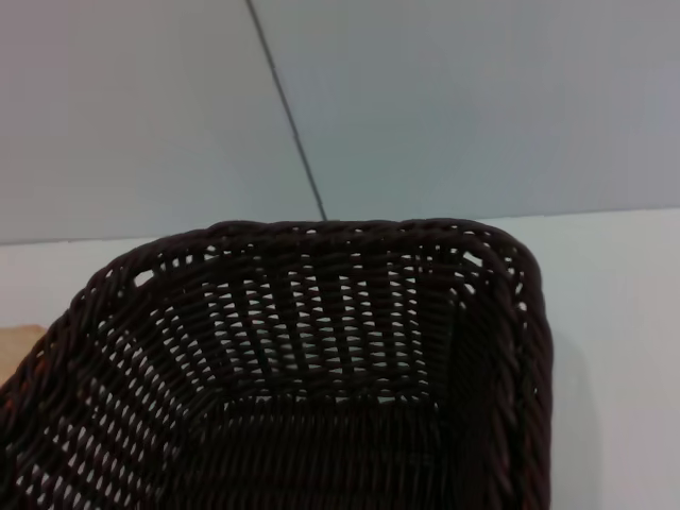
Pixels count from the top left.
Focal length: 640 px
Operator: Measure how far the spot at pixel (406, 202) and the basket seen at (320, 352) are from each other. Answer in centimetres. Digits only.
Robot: 12.8
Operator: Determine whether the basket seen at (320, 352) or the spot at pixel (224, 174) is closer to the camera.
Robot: basket seen at (320, 352)
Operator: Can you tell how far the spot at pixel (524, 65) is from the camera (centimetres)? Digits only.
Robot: 36.9
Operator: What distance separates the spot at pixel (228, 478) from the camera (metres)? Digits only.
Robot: 0.376
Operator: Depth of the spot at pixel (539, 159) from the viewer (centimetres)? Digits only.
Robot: 41.0
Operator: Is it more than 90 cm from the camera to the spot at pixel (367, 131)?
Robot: No.
